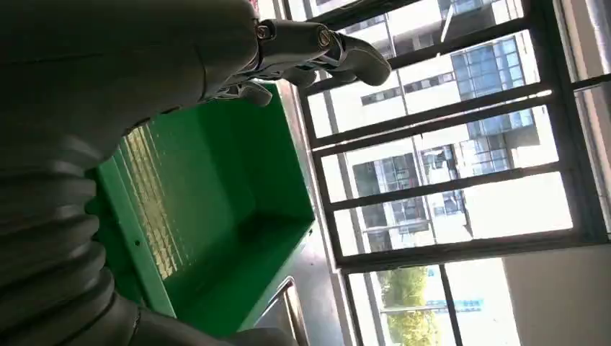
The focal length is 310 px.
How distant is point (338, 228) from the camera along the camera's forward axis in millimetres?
3386

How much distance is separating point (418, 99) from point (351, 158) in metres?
0.900

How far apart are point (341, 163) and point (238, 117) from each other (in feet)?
9.142

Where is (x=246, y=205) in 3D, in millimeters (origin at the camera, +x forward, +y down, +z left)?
(602, 59, 126)

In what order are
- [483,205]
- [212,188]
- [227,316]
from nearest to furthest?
[227,316] → [212,188] → [483,205]

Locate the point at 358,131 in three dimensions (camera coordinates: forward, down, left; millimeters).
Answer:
(3257, -453, -501)

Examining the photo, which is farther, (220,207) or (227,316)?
(220,207)

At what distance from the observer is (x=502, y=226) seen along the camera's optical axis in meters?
2.958

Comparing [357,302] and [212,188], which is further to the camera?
[357,302]

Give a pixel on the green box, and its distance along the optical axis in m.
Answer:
(224, 209), 0.533 m

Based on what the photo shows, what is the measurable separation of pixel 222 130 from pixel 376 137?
109.42 inches

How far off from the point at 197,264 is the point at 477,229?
316.9 centimetres

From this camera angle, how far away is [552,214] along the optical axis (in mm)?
2825

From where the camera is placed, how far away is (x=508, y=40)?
280.3 cm

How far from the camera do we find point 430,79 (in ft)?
9.935

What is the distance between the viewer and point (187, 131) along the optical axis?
1.601 ft

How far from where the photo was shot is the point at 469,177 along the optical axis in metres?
2.998

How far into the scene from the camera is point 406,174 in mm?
3164
